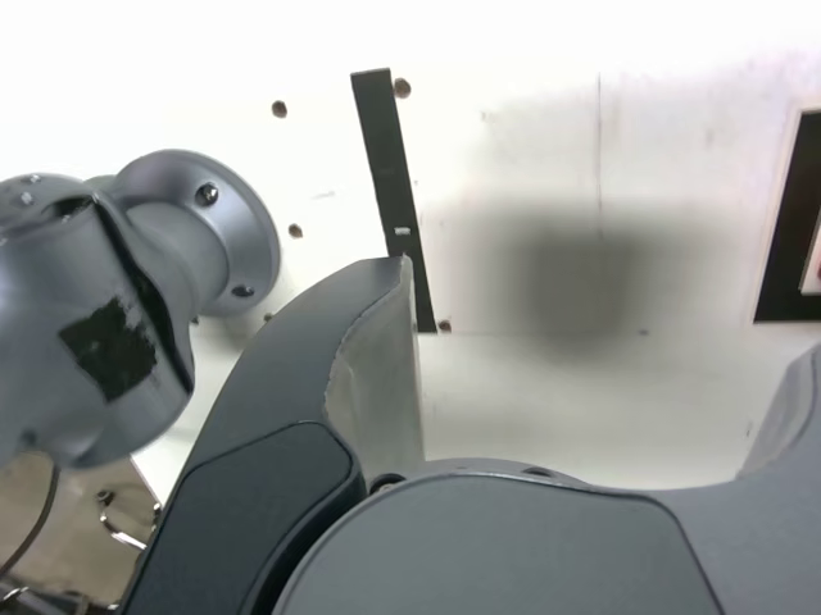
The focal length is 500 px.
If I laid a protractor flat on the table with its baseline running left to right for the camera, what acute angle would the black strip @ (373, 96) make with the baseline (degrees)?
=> 80 deg.
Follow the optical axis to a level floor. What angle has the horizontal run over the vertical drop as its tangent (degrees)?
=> 35 deg.
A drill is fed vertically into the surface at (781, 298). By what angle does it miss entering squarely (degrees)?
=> 0 deg.
